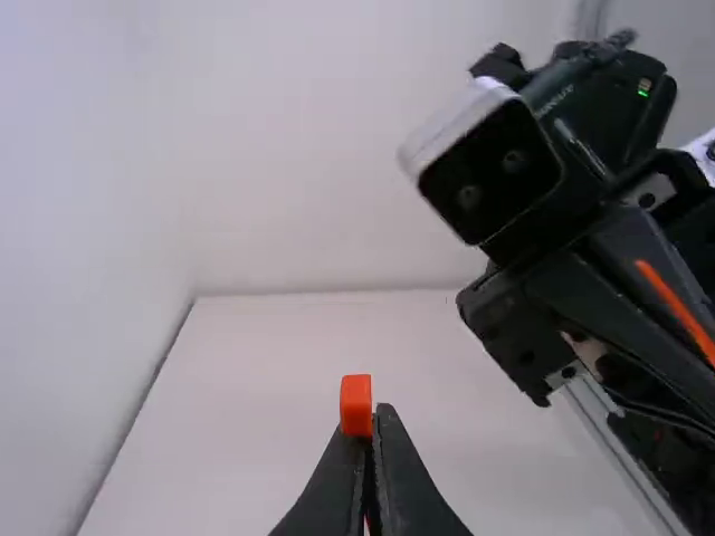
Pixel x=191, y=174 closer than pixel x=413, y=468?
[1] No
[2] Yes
[1] No
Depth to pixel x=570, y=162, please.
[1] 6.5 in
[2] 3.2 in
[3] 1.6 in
[1] 6.5 in
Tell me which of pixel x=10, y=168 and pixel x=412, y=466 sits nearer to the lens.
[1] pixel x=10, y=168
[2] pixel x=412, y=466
[2] pixel x=412, y=466
